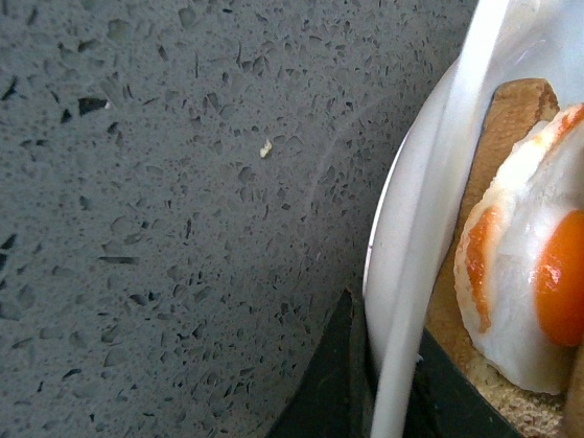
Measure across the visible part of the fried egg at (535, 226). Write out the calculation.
True span ≈ 6.8 cm
Edges: (503, 376), (561, 112)
Span in the image = sqrt((561 - 503)^2 + (376 - 112)^2) = 270 px
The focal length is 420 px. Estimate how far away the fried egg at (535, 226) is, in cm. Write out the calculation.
Distance from the camera = focal length * true span / span in the image = 420 * 6.8 / 270 = 10.6 cm
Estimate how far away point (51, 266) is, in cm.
6.5
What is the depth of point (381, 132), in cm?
11.4
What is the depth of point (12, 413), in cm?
6.4
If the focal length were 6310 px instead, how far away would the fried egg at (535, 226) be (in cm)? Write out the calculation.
Distance from the camera = focal length * true span / span in the image = 6310 * 6.8 / 270 = 158.9 cm
